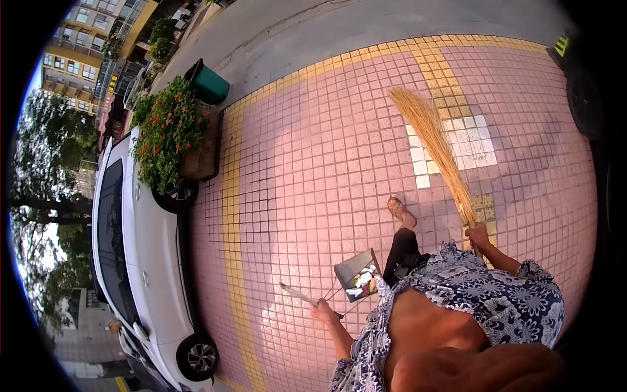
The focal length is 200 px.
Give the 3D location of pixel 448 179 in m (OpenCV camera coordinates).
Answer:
(0.552, -0.069, 0.722)

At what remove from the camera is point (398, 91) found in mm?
1072

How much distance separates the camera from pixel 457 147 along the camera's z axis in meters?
1.245

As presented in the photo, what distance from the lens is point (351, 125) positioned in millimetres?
1636

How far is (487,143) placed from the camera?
1120 millimetres

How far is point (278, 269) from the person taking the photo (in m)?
1.834

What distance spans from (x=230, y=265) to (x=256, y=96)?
2.126 m

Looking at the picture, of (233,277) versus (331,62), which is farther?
(233,277)

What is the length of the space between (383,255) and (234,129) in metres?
2.241

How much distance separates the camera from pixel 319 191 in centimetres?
169.3

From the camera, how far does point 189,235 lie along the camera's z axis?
2518 millimetres

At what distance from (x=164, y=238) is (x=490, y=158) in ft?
11.525

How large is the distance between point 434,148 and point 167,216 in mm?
2776

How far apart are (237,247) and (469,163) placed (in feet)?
7.816

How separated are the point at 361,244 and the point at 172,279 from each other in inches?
94.92

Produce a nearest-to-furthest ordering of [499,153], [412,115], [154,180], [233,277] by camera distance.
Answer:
[412,115], [499,153], [154,180], [233,277]

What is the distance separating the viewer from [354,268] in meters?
1.172

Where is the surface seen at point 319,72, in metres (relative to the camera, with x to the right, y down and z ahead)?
(0.020, -1.342, 1.909)

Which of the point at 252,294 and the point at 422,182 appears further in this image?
the point at 252,294

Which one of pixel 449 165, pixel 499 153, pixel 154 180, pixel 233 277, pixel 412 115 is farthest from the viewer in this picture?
pixel 233 277

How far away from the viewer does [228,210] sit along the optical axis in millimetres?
2175

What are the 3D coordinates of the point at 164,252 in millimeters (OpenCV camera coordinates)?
(-1959, 725, 1943)
